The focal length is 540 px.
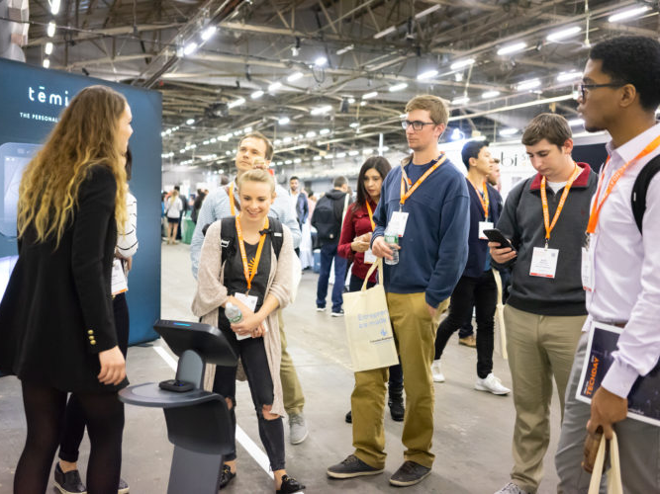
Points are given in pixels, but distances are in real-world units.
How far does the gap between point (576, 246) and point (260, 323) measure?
4.31 ft

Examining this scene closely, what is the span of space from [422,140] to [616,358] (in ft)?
4.78

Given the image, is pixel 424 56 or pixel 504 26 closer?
pixel 504 26

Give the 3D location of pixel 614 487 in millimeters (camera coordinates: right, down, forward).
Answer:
(653, 552, 1228)

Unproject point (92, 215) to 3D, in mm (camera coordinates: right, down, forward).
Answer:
(-688, -90, 1558)

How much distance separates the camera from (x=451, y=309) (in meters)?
3.78

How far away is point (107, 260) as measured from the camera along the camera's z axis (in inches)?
65.2

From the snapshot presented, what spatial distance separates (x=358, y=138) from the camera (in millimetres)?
25777

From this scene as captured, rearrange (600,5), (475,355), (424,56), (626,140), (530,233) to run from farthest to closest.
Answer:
1. (424,56)
2. (600,5)
3. (475,355)
4. (530,233)
5. (626,140)

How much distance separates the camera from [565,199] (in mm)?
2193

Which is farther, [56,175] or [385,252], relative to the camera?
[385,252]

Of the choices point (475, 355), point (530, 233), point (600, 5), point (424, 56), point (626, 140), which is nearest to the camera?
point (626, 140)

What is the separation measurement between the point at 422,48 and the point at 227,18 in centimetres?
508

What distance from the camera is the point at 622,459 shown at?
4.28ft

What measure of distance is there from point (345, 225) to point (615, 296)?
246 centimetres

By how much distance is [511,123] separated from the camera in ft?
52.0

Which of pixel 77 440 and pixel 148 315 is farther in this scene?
pixel 148 315

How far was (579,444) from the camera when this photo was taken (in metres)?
1.46

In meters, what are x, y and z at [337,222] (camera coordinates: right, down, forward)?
(0.10, -0.30, 6.61)

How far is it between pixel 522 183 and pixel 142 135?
3459mm

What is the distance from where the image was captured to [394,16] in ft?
39.3

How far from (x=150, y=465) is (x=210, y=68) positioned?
1156cm

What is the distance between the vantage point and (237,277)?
229 centimetres
